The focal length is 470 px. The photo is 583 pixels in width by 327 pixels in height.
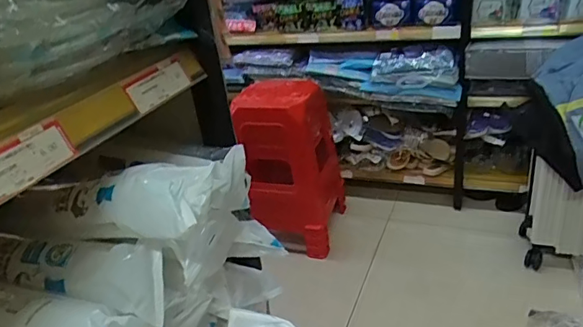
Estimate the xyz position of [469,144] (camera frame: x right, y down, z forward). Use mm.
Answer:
(707, -75, 1886)

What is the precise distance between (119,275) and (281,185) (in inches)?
50.26

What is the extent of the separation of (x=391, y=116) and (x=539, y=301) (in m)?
0.823

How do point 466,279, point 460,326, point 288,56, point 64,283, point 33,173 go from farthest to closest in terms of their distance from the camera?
point 288,56, point 466,279, point 460,326, point 64,283, point 33,173

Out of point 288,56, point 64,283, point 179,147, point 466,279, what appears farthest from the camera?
point 288,56

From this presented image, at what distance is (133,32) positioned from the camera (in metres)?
0.441

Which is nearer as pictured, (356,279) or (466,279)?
(466,279)

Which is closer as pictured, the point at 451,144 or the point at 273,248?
the point at 273,248

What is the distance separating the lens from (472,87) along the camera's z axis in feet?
5.453

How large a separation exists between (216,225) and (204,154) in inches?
3.47

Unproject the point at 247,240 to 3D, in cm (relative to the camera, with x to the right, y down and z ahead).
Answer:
(-5.3, 9.2, 56.7)

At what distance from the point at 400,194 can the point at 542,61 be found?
0.821 metres

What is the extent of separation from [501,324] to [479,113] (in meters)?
0.756

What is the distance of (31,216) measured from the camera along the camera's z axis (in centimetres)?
54.1

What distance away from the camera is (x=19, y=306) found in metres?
0.434

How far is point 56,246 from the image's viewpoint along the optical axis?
0.504 metres

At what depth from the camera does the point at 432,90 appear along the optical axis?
1714 mm

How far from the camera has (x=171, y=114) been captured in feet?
1.885

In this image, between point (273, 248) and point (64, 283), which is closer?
point (64, 283)

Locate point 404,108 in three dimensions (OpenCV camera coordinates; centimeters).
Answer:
(43.3, -21.0, 181.3)

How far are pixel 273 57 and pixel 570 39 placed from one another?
0.999 meters

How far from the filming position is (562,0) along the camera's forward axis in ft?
4.919

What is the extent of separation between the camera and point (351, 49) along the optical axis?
1.745 metres
